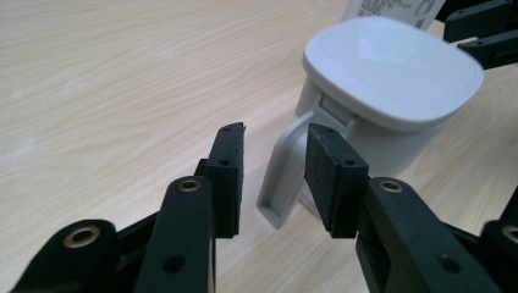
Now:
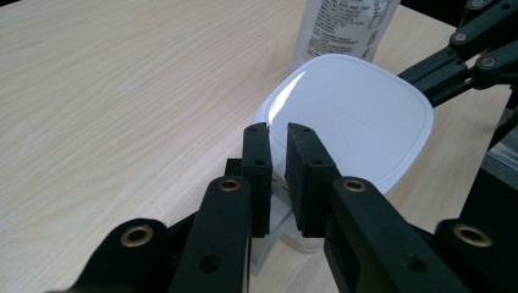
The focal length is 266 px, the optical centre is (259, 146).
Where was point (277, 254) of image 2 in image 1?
[300, 221]
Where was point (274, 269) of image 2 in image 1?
[295, 234]
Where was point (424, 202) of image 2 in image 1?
[460, 197]
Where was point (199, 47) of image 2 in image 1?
[240, 31]
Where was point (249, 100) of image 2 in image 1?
[284, 81]
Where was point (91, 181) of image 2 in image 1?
[121, 126]
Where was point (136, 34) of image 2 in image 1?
[182, 14]
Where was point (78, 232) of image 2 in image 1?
[102, 168]
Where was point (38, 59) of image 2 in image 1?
[90, 22]
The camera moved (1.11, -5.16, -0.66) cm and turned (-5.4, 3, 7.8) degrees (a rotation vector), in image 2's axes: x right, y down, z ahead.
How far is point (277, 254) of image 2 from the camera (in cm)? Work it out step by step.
In image 1: (300, 221)
Lens distortion: small
Corrected for the turn = (300, 221) rotated by (5.4, -3, -7.8) degrees = (293, 189)
Shift in y = 189 - 254 = -65 px
Pixels from centre = 189 - 146 = 43 px
Depth = (focal length * move down - pixels from centre * move ahead) / shift = (266 * (-5.16) - 43 * (-0.66)) / (-65) = (-1372.56 - (-28.38)) / (-65) = -1344.18 / (-65) = 20.7 cm
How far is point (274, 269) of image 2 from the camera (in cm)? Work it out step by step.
In image 1: (295, 234)
Lens distortion: small
Corrected for the turn = (295, 234) rotated by (5.4, -3, -7.8) degrees = (290, 202)
Shift in y = 202 - 269 = -67 px
Pixels from centre = 202 - 146 = 56 px
Depth = (focal length * move down - pixels from centre * move ahead) / shift = (266 * (-5.16) - 56 * (-0.66)) / (-67) = (-1372.56 - (-36.96)) / (-67) = -1335.6 / (-67) = 19.9 cm
